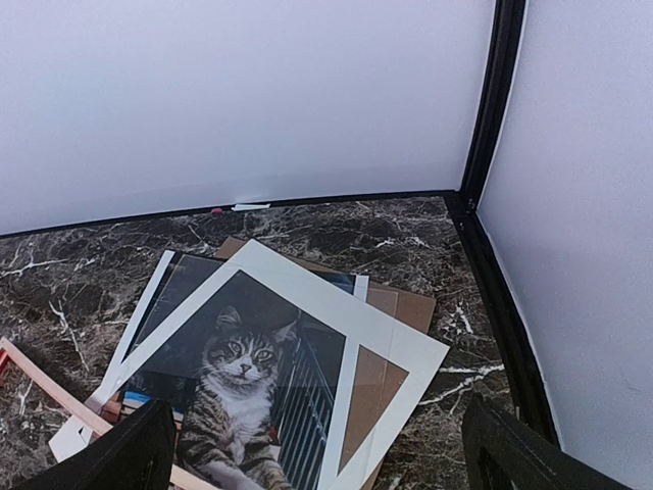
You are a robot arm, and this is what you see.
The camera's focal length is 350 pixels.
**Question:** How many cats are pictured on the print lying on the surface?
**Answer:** One cat

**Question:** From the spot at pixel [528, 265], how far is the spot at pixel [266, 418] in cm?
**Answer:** 37.6

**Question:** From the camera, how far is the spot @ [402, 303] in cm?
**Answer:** 40.8

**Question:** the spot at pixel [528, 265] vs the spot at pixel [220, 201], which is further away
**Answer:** spot at pixel [220, 201]

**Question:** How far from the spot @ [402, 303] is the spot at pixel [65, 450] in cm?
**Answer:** 45.4

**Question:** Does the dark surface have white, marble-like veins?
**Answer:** Yes, the dark surface has white, marble-like veins.

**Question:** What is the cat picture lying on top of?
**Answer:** The cat picture is lying on top of other flat sheets or boards on the dark marbled surface.

